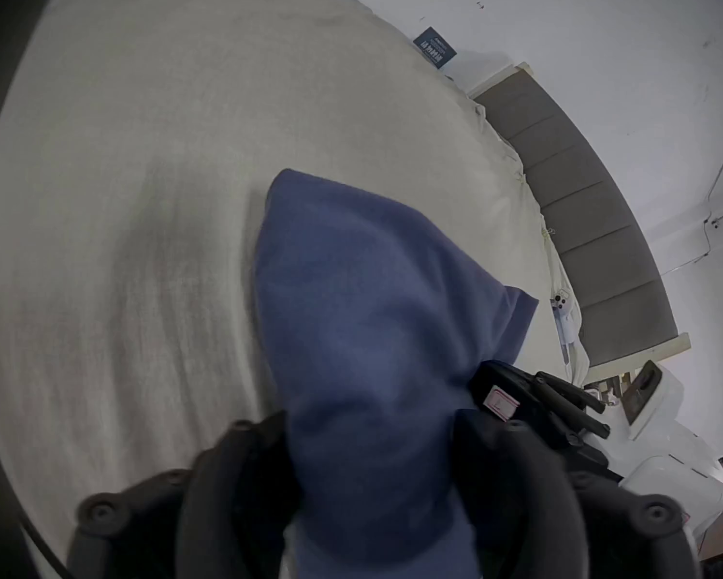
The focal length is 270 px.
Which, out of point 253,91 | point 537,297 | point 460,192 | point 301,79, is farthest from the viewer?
point 537,297

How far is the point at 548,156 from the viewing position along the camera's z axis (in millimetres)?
676

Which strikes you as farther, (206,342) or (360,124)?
(360,124)

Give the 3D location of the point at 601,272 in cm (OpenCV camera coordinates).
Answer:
(63.8, -5.0, 54.0)

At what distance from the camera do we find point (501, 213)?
1.406 feet

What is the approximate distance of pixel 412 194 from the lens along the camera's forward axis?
240 millimetres

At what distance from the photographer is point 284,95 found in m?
0.166

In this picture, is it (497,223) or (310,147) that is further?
(497,223)

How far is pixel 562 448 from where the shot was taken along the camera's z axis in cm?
10.6

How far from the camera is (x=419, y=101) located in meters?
0.375

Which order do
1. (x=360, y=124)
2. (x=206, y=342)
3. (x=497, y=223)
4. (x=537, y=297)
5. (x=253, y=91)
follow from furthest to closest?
(x=537, y=297) → (x=497, y=223) → (x=360, y=124) → (x=253, y=91) → (x=206, y=342)

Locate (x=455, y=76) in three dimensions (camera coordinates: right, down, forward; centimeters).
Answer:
(38.3, -93.0, 90.7)

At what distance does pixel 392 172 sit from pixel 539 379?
0.670 ft

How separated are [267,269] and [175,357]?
0.052 metres

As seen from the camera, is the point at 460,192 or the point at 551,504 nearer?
the point at 551,504

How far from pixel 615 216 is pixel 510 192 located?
14.01 inches

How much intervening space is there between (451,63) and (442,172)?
0.999 m

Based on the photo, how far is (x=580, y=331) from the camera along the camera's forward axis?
57.1 centimetres

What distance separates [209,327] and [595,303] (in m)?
0.813

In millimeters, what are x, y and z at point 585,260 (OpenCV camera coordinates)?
(609, -83, 577)

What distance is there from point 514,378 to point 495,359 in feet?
0.075

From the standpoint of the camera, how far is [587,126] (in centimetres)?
108.6

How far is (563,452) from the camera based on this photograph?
0.102 metres
